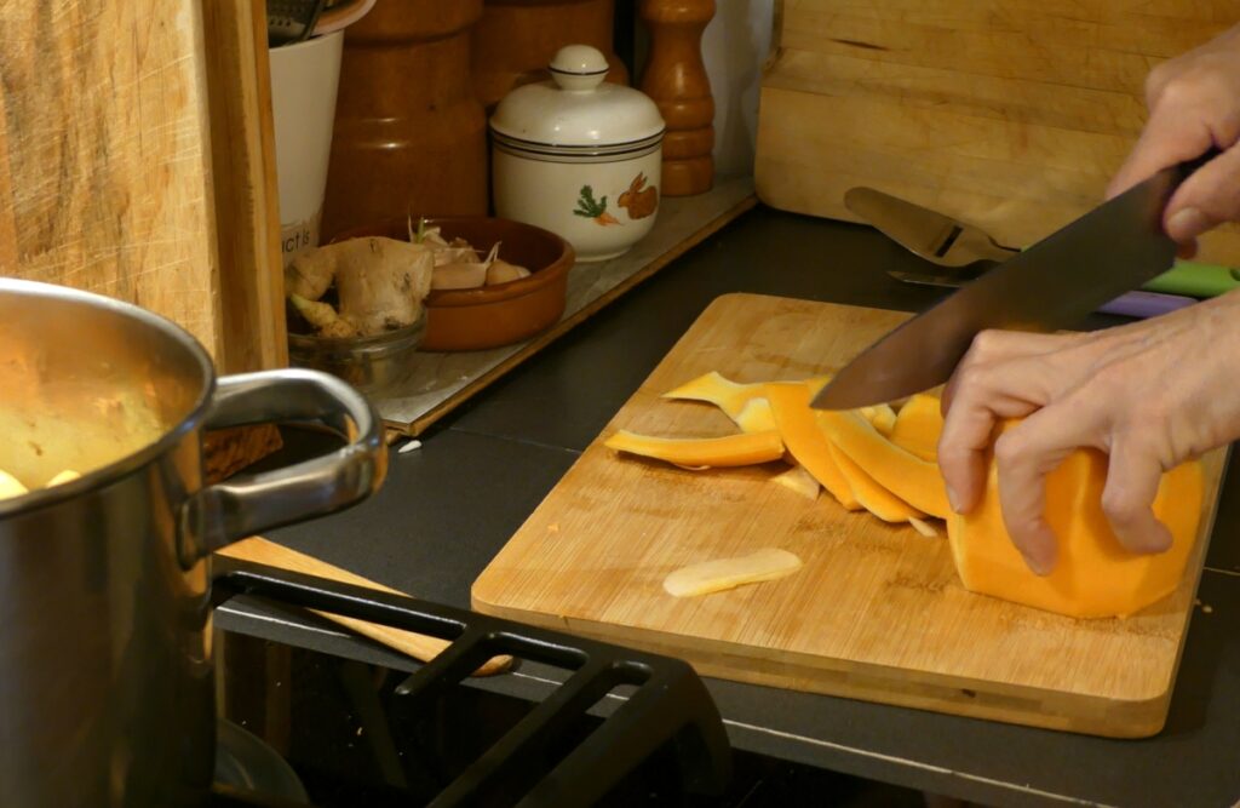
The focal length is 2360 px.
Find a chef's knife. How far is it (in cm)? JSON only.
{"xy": [1022, 294], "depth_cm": 110.6}
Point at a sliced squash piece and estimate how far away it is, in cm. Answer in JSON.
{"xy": [1079, 544], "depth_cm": 103.1}
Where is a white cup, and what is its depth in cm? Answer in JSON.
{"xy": [303, 133], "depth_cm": 123.8}
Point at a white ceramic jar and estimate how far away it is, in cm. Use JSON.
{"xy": [578, 156], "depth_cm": 141.7}
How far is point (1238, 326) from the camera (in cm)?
98.6
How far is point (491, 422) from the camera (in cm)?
124.6
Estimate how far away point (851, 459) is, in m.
1.12
